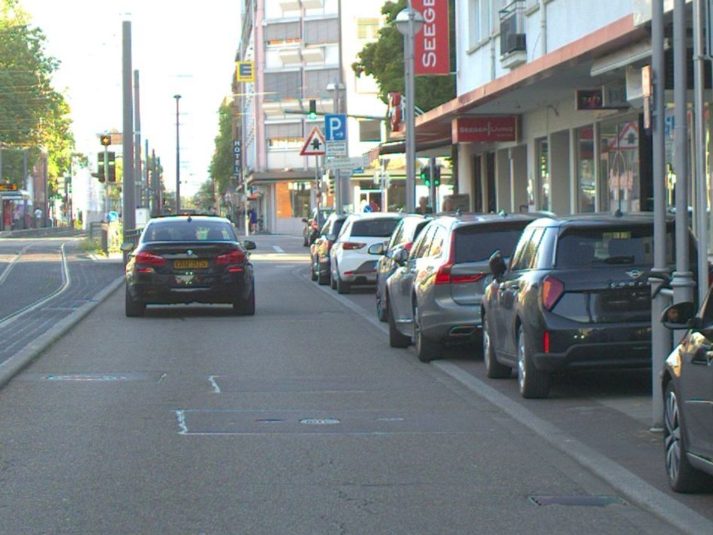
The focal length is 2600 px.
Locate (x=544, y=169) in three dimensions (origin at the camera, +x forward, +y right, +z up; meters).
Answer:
(55.58, 4.01, 2.08)

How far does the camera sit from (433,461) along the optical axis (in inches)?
637

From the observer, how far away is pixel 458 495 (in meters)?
14.3

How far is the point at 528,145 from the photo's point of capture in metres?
57.3

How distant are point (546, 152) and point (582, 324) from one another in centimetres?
3550

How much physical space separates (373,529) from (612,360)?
7.87 metres

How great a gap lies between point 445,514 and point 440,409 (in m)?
6.89

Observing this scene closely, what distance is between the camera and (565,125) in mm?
50937

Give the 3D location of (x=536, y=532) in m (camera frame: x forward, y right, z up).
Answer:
(12.71, 0.87, -1.28)

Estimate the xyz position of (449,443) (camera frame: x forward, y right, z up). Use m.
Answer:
(17.53, 0.62, -1.17)

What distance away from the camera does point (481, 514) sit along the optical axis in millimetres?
13444

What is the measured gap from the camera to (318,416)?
1960 centimetres

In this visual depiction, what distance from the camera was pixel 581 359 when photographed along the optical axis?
66.4ft

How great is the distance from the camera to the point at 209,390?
882 inches

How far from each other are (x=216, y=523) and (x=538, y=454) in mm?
4150

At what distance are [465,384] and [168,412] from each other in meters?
4.06

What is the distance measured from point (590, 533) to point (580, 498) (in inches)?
63.6

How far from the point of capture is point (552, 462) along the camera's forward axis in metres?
16.2
